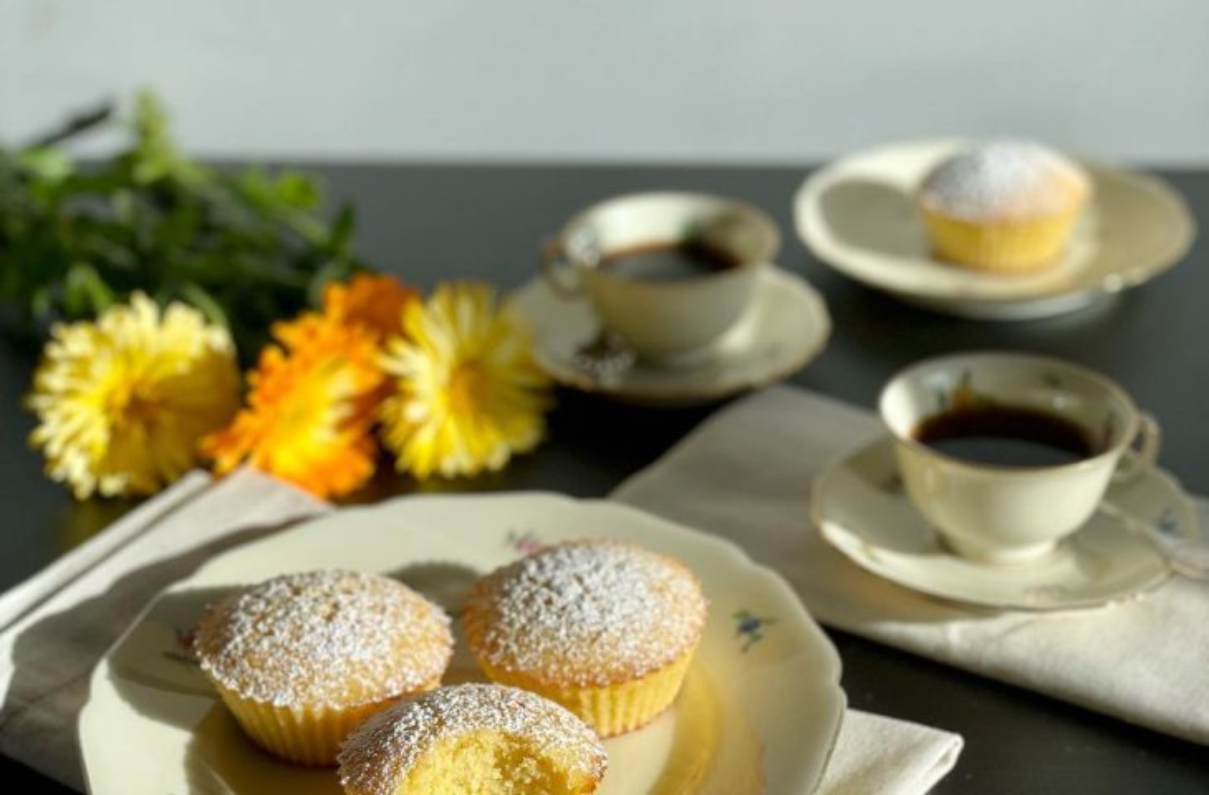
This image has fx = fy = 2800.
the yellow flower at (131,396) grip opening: 2.6 inches
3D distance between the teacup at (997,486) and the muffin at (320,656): 9.0 inches
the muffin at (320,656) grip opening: 2.9 inches
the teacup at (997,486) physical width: 3.4 inches
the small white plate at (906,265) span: 6.3 inches
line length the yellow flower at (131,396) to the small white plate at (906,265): 12.9 inches
